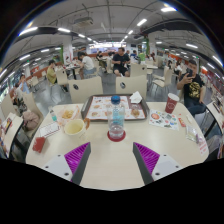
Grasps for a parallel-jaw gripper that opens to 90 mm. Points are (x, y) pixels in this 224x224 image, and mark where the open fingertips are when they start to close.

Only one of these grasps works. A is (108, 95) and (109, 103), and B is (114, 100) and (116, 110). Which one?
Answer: B

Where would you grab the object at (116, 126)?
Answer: [[104, 106], [127, 105]]

